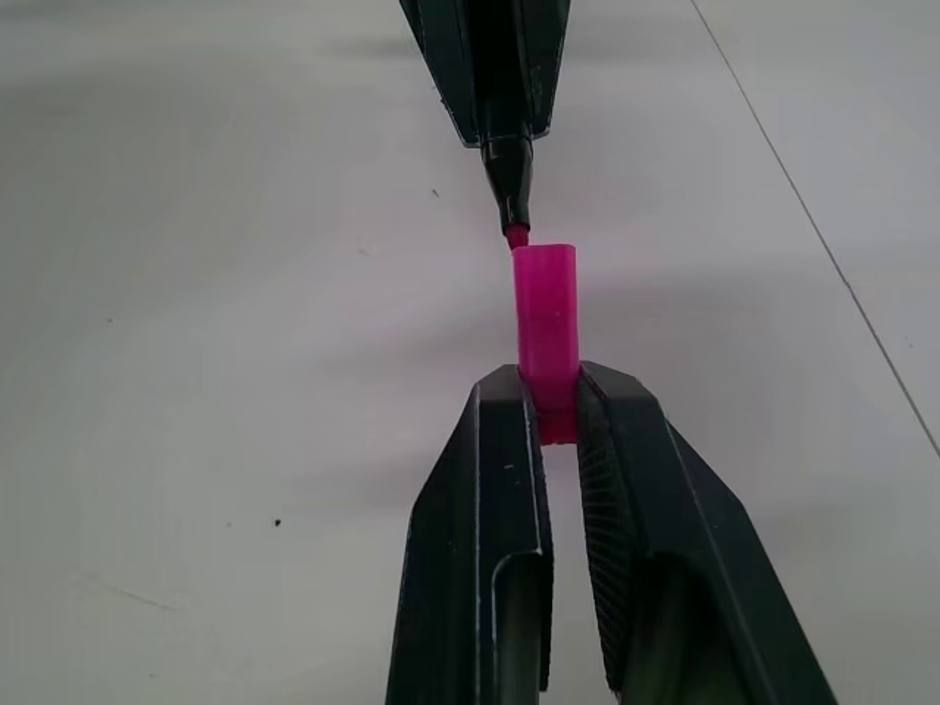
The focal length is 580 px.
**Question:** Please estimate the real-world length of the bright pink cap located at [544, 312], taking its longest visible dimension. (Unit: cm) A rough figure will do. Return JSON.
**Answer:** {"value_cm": 3}

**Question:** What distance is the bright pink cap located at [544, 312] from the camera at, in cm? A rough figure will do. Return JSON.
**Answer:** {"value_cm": 9}

